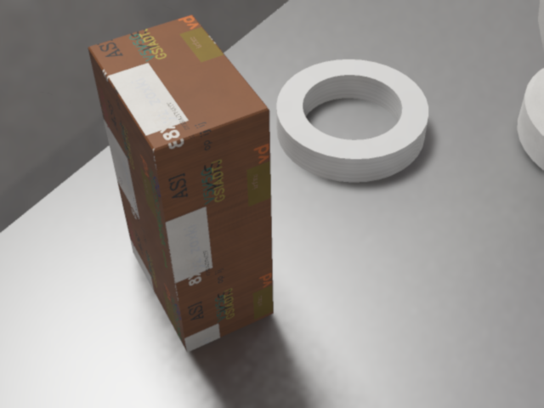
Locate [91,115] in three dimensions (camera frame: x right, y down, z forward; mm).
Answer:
(-197, -97, 888)

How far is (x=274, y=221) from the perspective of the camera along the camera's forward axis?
57.5 centimetres

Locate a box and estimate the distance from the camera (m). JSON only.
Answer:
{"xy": [190, 175], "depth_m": 0.398}

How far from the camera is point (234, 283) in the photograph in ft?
1.565

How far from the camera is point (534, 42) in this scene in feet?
2.335

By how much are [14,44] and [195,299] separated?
0.399 m

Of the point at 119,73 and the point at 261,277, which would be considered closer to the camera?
the point at 119,73

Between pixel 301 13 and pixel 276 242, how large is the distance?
274 mm

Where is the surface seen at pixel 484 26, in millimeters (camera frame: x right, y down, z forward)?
(190, -158, 728)

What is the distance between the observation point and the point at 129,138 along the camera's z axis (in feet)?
1.367

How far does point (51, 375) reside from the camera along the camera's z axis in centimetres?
49.3

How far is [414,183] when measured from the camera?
598 mm

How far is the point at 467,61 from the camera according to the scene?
0.694 meters

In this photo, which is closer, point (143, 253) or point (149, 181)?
point (149, 181)

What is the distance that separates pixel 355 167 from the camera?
1.928 feet

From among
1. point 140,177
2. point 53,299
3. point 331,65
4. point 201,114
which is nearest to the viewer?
point 201,114

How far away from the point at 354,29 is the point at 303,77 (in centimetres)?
11.2

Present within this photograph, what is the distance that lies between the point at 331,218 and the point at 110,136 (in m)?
0.180
